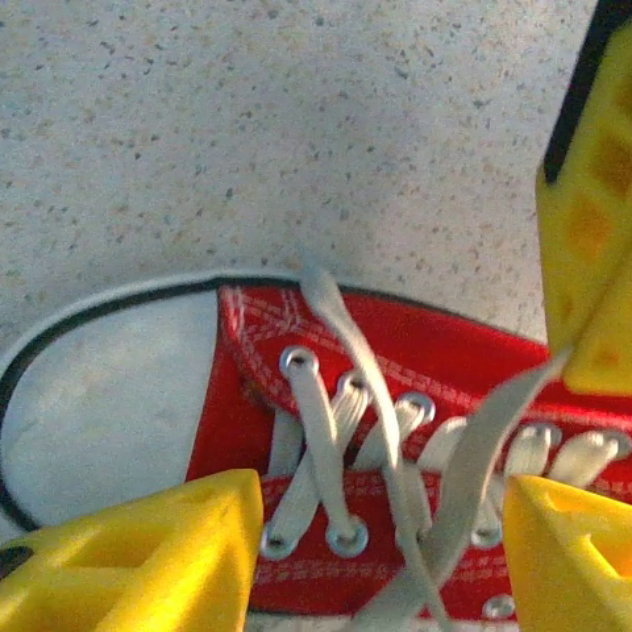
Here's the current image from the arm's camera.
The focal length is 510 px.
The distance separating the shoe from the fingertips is 5.8 cm.
